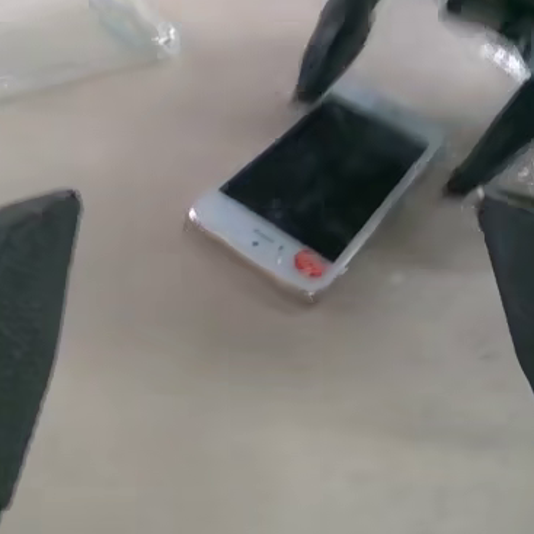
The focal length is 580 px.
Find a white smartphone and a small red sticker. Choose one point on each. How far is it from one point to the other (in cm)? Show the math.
White smartphone: at (304, 205), depth ≈ 21.7 cm
Small red sticker: at (310, 265), depth ≈ 19.9 cm
Gap in the image plane ≈ 2.0 cm
Depth gap = 21.7 - 19.9 = 1.8 cm
Total distance = √(gap in the image plane² + depth gap²) = √(2.0² + 1.8²) = 2.7 cm
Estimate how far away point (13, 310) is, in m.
0.071
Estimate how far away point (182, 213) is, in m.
0.211
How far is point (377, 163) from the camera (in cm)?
23.8
